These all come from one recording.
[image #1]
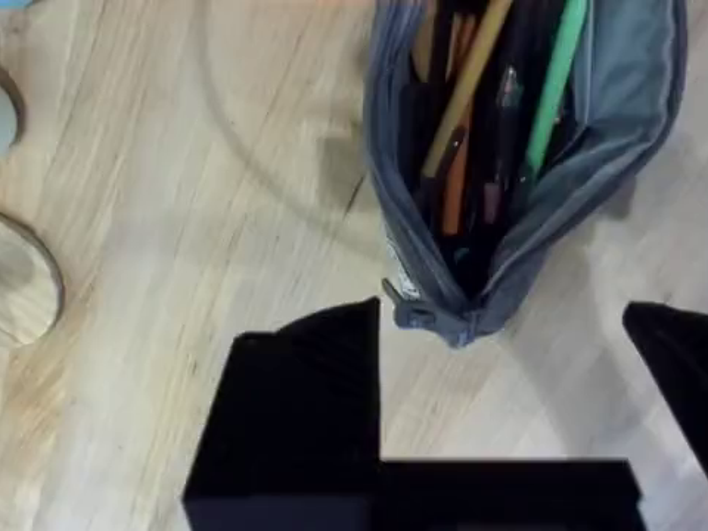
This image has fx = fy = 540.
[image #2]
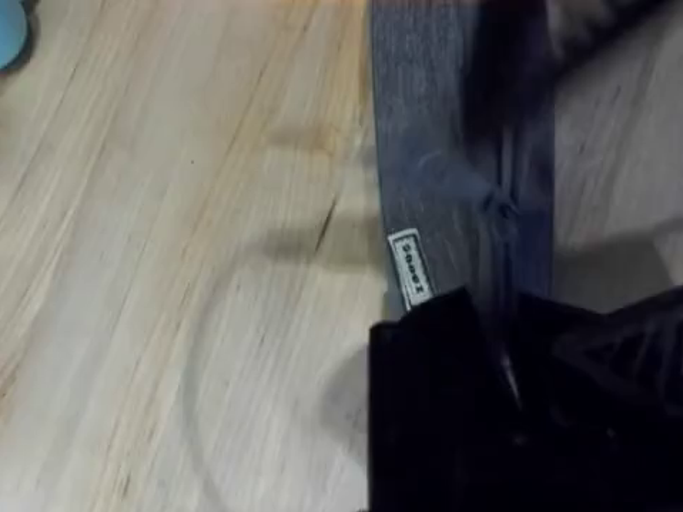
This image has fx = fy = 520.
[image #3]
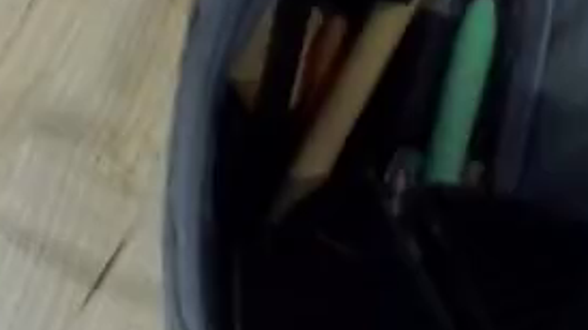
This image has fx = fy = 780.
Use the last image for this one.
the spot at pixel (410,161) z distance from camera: 0.224 m
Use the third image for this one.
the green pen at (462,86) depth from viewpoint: 0.220 m
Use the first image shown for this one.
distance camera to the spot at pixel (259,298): 0.368 m
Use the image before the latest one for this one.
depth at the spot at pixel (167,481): 0.279 m
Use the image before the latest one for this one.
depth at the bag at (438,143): 0.226 m
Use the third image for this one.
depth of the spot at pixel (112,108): 0.249 m
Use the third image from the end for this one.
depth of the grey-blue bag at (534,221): 0.249 m
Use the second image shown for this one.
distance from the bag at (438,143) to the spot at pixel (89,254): 0.203 m
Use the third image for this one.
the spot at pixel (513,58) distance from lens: 0.219 m
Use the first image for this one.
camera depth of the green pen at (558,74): 0.249 m
